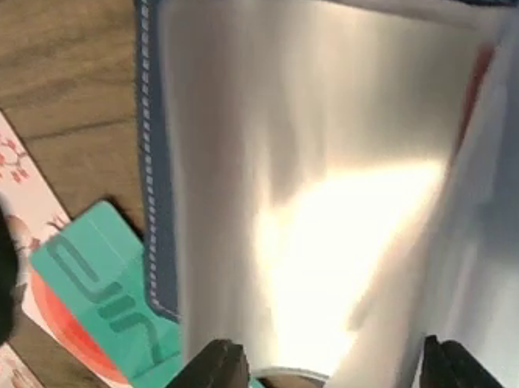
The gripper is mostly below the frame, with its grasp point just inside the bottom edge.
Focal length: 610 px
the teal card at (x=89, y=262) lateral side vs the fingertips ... Left.
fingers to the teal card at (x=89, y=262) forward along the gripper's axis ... 7.9 cm.
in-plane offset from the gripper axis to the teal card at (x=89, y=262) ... Left by 7.3 cm, down by 3.4 cm.
